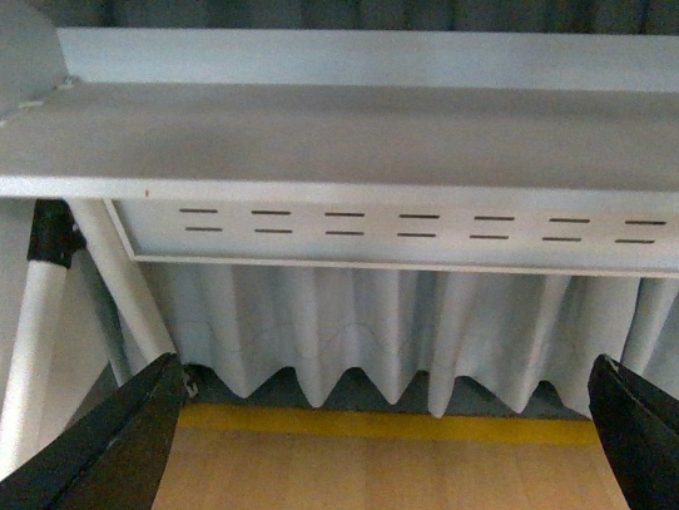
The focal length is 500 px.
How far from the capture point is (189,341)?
2.200 ft

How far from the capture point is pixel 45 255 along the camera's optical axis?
0.57 meters

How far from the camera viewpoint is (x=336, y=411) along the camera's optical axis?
789mm

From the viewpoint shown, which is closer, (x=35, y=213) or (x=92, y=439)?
(x=92, y=439)

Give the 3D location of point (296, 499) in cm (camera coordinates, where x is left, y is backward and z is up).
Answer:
(6.1, -70.4, -34.5)

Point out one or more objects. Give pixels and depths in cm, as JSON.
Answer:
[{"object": "curved white bracket", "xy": [5, 45], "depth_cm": 43.6}]

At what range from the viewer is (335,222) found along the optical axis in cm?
64.7

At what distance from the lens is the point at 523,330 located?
72.7 cm

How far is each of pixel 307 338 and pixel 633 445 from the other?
0.64 m

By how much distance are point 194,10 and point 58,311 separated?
379 mm

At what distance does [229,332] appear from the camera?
68.6 cm

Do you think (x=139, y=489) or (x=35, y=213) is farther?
(x=35, y=213)

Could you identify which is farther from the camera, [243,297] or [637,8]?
[243,297]

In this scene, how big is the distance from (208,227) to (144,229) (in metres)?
0.08

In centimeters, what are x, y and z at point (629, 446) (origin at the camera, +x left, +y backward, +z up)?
(-5.0, -8.6, -3.3)

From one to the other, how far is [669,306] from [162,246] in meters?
0.69

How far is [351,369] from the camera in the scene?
0.80 m

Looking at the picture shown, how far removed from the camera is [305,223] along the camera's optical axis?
2.134 feet
